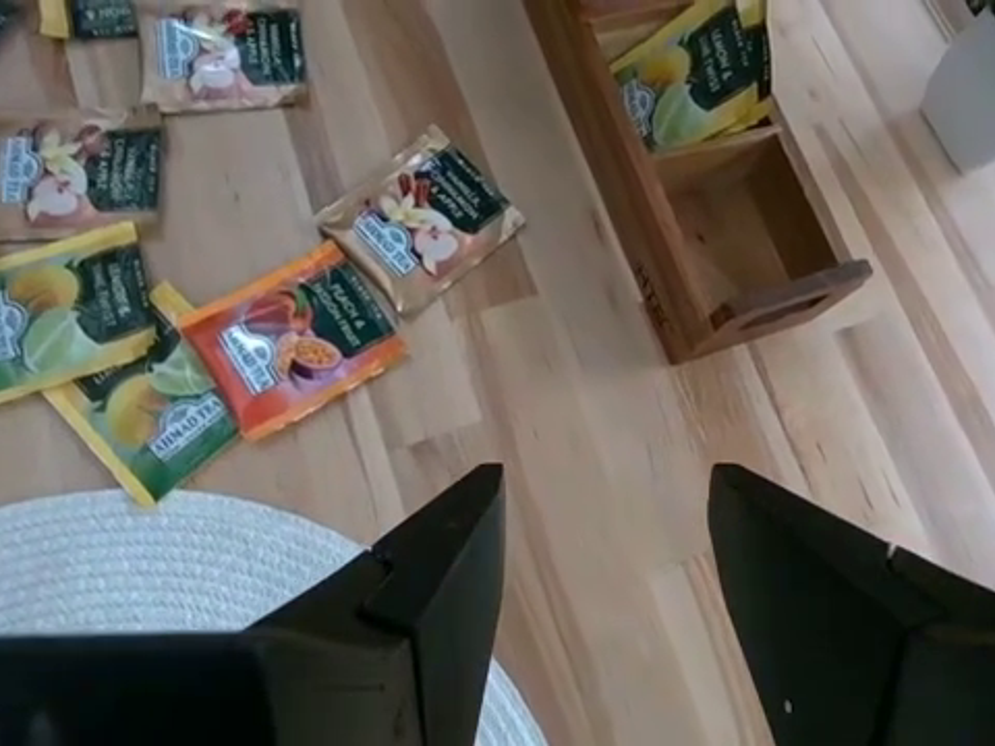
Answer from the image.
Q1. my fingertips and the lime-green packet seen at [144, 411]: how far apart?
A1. roughly 24.3 centimetres

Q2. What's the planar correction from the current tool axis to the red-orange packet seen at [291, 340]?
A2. left by 12.5 centimetres and down by 3.3 centimetres

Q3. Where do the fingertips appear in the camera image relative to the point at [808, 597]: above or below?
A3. above

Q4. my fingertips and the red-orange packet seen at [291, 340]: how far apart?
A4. roughly 22.2 centimetres

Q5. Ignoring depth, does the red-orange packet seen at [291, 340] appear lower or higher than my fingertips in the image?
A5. higher

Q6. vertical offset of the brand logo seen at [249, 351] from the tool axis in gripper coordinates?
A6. down by 3.6 centimetres

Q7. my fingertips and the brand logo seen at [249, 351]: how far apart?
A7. roughly 22.8 centimetres

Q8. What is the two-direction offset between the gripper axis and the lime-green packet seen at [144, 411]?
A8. left by 18.0 centimetres and down by 5.5 centimetres

